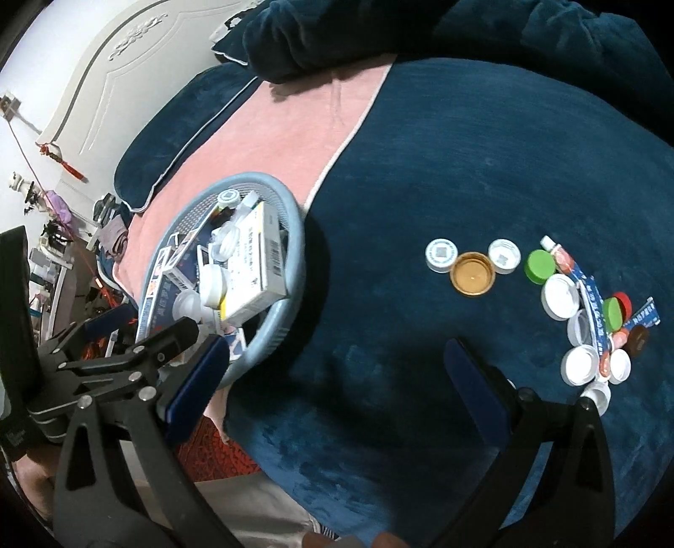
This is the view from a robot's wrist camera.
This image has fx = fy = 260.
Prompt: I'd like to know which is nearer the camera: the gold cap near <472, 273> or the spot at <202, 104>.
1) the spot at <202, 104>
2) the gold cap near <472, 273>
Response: 2) the gold cap near <472, 273>

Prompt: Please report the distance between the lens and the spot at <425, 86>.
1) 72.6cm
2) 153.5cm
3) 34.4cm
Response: 3) 34.4cm

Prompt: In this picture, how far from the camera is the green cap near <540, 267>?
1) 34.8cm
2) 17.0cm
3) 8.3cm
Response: 2) 17.0cm

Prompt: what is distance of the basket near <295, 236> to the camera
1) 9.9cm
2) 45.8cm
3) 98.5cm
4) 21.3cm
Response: 4) 21.3cm

